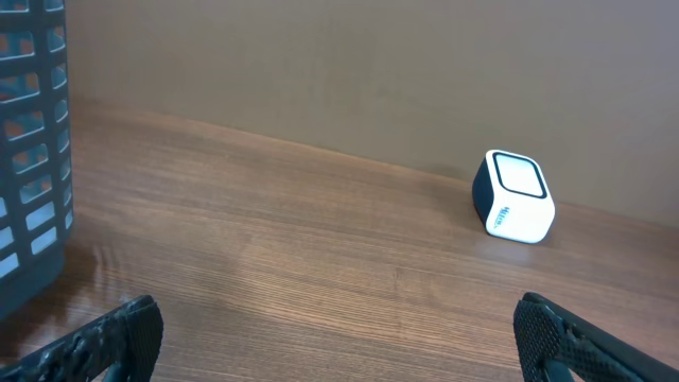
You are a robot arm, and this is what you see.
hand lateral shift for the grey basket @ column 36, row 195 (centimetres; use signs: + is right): -20.0
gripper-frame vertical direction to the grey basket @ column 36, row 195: down
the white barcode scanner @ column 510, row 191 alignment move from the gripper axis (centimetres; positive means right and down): 23.3, 13.5
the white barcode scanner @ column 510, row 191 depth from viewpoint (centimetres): 47.1
